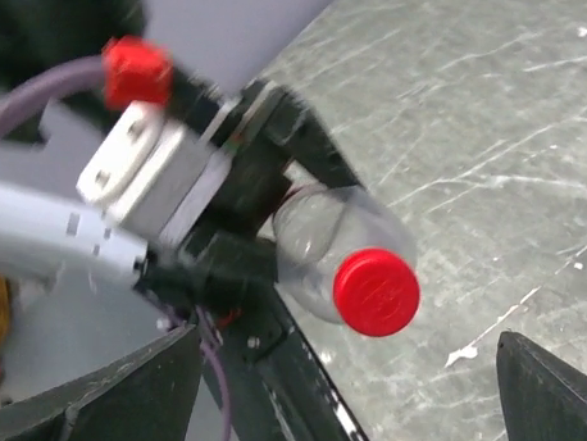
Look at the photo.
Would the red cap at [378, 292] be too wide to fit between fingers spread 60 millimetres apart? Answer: no
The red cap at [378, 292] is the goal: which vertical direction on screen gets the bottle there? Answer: down
